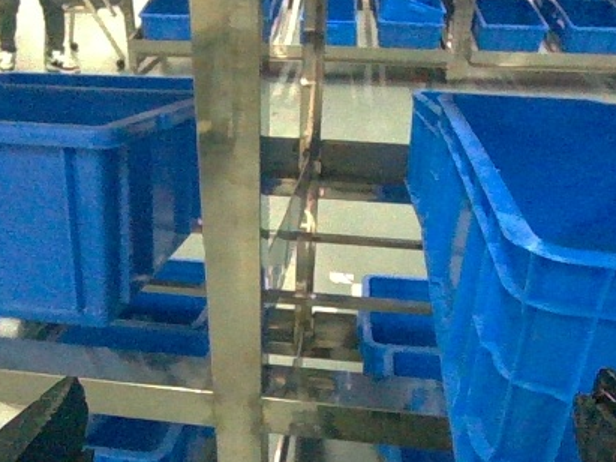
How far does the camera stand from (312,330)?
1.269m

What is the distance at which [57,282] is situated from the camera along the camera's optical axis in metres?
0.504

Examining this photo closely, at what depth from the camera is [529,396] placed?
0.311 m

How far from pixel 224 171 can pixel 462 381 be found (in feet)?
0.639

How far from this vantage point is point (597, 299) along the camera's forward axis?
277 millimetres

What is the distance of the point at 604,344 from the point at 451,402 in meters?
0.125

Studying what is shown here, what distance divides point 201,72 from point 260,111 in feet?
0.129

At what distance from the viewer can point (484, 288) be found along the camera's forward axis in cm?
34.4

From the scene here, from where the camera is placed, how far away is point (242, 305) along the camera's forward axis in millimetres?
410

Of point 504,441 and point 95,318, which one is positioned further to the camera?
point 95,318

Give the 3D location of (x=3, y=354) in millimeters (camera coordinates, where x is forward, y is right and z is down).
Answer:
(487, -251, 103)

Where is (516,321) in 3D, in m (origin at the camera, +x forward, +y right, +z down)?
(0.303, 0.104, 0.046)

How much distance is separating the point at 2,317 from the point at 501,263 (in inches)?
16.93

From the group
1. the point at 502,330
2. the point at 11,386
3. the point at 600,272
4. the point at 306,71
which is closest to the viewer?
the point at 600,272

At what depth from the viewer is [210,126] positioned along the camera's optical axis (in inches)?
14.01

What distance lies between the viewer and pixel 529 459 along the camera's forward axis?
0.326m

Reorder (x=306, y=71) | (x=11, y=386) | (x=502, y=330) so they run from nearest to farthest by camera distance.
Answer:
1. (x=502, y=330)
2. (x=11, y=386)
3. (x=306, y=71)

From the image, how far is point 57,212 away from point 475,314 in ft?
1.089

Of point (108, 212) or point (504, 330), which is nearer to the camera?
point (504, 330)

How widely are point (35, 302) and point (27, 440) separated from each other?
0.475 m

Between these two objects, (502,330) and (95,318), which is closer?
(502,330)

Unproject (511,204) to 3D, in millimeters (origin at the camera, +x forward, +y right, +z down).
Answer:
(330, 110, -14)

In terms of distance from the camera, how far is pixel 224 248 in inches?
15.39
